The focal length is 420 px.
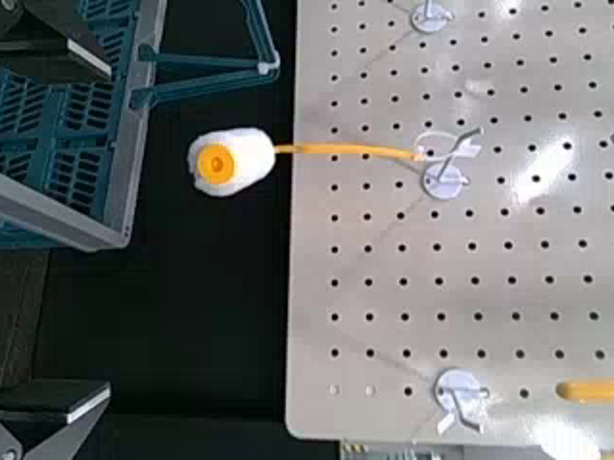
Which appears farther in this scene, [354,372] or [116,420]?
[116,420]

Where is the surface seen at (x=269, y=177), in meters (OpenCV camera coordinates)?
(-0.037, -0.053, 0.415)

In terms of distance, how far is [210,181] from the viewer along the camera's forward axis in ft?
0.896

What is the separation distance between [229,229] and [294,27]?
23.8cm

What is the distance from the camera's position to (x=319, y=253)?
1.192 feet

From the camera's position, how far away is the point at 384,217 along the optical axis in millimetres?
363

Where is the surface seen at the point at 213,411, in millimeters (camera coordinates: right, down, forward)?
(-81, 159, 361)

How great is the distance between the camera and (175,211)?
0.419 m

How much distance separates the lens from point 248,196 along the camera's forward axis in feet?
1.352

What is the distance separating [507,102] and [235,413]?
1.205 feet

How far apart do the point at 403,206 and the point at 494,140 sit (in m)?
0.100

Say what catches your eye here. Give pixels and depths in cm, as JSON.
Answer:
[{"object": "crate", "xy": [58, 135], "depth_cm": 34.2}, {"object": "roller", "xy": [231, 161], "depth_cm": 26.9}]

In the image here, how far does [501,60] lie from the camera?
38.4 centimetres

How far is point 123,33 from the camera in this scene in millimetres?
365

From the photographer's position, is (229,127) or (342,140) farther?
(229,127)

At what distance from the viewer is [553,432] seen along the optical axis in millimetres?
298

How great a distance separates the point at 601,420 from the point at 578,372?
1.37 inches

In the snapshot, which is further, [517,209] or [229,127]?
[229,127]
